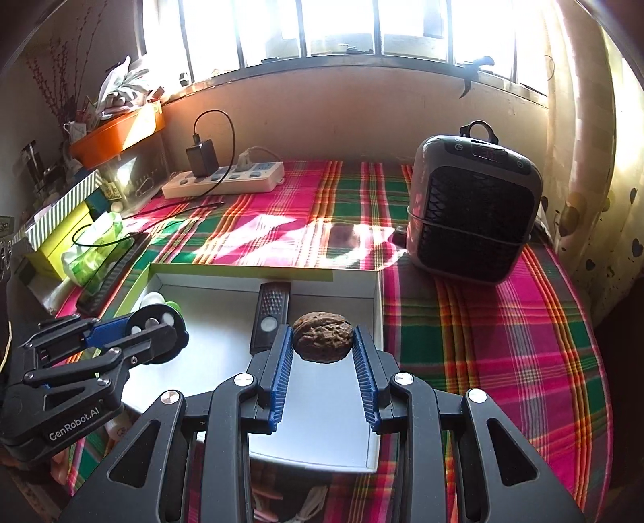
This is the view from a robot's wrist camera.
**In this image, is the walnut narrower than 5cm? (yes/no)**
Yes

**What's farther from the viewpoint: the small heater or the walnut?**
small heater

